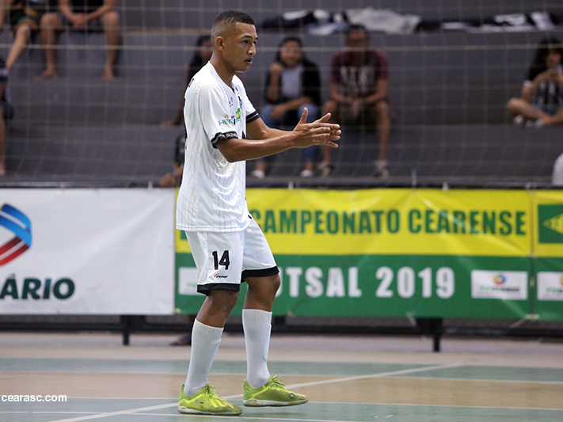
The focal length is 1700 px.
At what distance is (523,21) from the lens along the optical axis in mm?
25895

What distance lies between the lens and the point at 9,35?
82.4 ft

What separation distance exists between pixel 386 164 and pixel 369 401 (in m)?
12.3

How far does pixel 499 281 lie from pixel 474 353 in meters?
0.77

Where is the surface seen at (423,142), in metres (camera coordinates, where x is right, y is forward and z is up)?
(1.95, 23.46, 0.95)

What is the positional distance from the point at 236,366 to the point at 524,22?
13.4m

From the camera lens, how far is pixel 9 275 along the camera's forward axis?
16.5m

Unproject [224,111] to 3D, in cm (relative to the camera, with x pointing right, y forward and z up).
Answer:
(-31, 939, 55)

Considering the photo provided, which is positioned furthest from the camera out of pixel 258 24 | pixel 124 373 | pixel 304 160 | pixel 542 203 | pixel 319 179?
pixel 258 24

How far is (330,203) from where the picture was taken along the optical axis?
53.9 feet

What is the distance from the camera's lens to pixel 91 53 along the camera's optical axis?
85.2 feet

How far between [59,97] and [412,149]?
5.40 meters

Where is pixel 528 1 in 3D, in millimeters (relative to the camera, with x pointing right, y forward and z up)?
(3876, 26771, 3280)

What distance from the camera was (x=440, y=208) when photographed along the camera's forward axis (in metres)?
16.2

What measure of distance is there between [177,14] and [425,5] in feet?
13.9

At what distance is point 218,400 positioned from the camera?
9272 mm

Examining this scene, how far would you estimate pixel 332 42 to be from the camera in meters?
25.8

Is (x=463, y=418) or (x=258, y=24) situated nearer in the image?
(x=463, y=418)

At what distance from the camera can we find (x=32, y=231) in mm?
16550

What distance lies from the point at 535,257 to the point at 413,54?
9987 mm

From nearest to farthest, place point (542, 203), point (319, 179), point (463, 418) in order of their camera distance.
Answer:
1. point (463, 418)
2. point (542, 203)
3. point (319, 179)

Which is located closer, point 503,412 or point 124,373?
point 503,412

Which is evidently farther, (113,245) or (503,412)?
(113,245)
